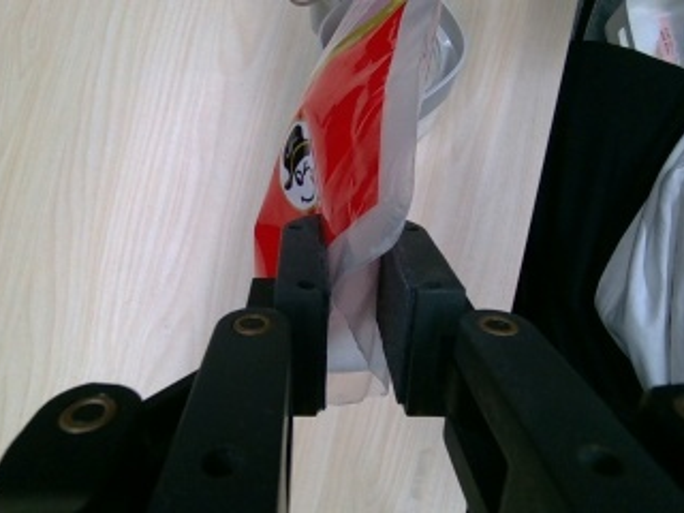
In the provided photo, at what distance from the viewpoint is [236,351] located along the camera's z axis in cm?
7.0

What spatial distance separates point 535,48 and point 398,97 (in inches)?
12.87

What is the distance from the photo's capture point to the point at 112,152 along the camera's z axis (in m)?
0.367

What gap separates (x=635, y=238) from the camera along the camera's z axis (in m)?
0.390

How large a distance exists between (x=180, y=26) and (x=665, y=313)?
442 mm

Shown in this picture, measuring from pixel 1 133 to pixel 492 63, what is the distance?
403 mm

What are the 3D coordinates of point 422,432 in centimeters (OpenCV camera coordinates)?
(5.9, 13.0, 34.5)

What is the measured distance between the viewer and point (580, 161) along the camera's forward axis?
42.7 cm

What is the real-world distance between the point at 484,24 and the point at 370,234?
13.22 inches

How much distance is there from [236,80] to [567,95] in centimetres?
30.5

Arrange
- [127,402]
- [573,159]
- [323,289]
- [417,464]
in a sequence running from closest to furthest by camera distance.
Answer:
[127,402] < [323,289] < [417,464] < [573,159]

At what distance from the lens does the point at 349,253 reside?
100 mm

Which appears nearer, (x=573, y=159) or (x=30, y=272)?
(x=30, y=272)

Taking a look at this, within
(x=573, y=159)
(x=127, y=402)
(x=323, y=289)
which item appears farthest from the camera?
(x=573, y=159)

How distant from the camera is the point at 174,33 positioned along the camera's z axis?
37.3 cm

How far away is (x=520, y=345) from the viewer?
7.3 centimetres

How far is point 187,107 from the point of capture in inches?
14.48

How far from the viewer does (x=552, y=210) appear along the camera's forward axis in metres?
0.434

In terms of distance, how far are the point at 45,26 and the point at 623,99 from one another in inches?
20.08

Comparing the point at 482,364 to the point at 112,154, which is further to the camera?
the point at 112,154

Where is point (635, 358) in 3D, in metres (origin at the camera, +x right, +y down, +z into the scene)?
(0.227, 0.079, 0.368)

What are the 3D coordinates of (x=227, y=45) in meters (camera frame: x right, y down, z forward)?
(-0.093, -0.170, 0.371)
